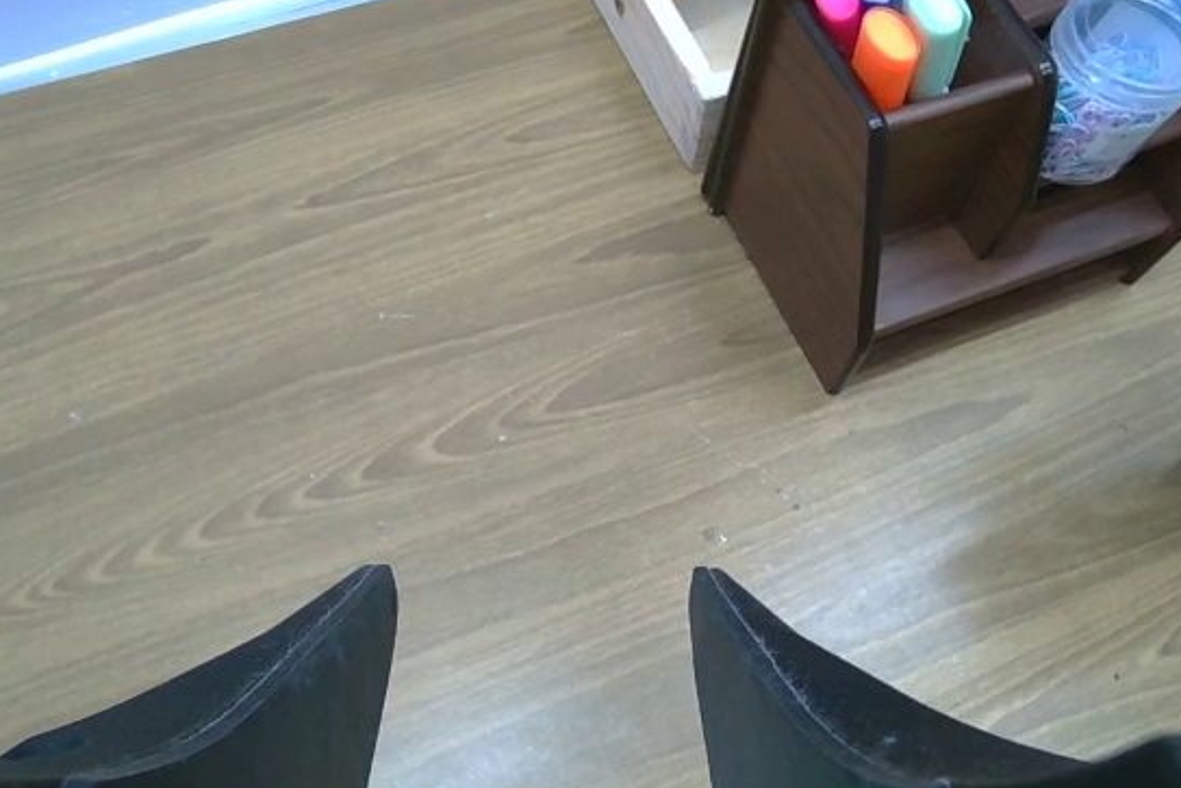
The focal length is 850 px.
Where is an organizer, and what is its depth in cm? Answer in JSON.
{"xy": [878, 220], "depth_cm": 33.6}
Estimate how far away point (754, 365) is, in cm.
42.3
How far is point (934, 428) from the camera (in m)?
0.410
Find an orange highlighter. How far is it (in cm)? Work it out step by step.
Location: (886, 46)
Endpoints: (856, 51), (915, 66)
Span in pixels = sqrt((915 - 856)^2 + (66 - 51)^2) = 61 px
Physical span ≈ 2.2 cm
Depth = focal length * physical span / span in pixels = 850 * 2.2 / 61 = 30.7 cm
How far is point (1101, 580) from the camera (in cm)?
37.9
